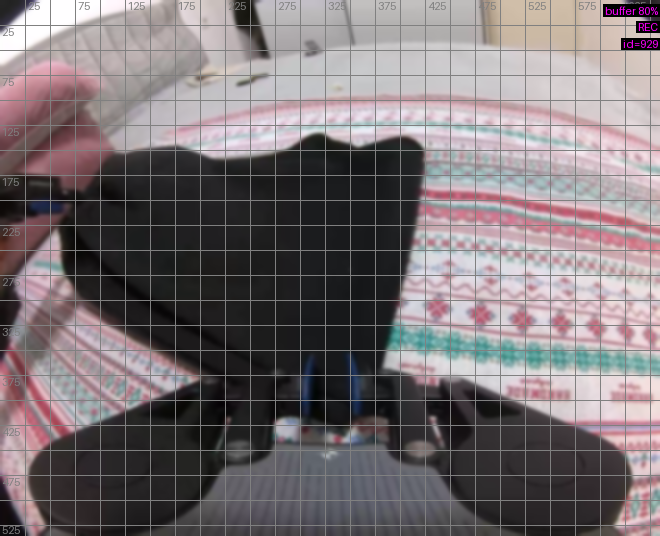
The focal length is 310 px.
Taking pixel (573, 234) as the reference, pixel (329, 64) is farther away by 513 mm.
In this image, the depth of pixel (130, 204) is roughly 239 mm.
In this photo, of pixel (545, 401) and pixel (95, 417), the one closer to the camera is pixel (545, 401).
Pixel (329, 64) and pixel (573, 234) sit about 800 mm from each other.
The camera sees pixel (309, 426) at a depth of 132 mm.
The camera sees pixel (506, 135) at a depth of 285 mm.
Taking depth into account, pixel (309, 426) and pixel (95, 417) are 171 mm apart.
